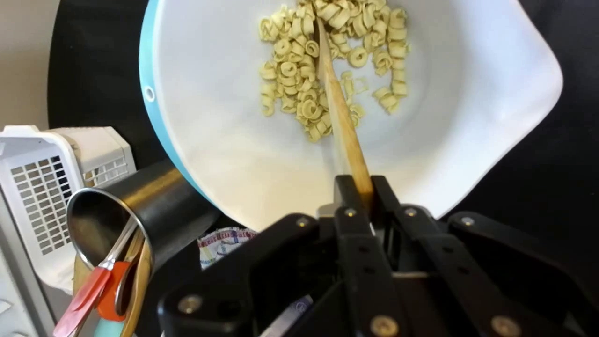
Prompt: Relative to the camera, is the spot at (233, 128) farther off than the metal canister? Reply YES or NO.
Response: NO

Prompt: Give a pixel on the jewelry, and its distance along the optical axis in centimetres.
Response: I can't tell, because I don't see any jewelry.

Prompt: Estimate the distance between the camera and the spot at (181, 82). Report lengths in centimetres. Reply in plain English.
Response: Measured from the camera, the spot at (181, 82) is 31.8 cm away.

